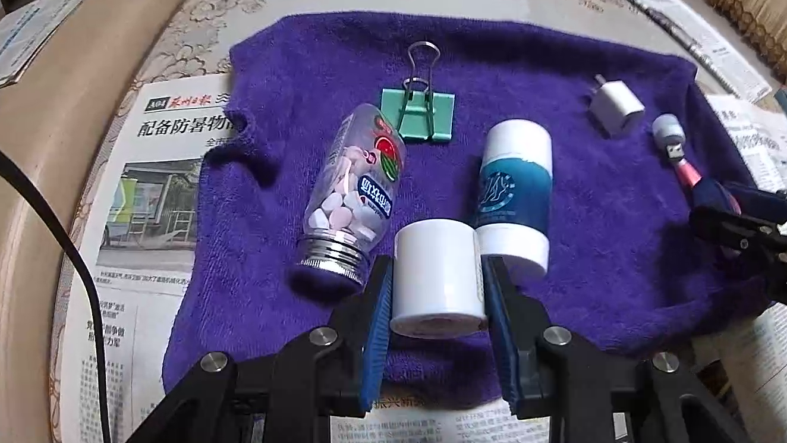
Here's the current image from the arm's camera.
Question: Would a 1.5 cm slot accommodate the small white cylinder at (438, 277) widthwise? Answer yes or no.
Answer: No

Question: What's the straight distance from the small white cylinder at (438, 277) over to the white charger at (617, 108) (cm)? A rough figure will do.
Answer: 18 cm

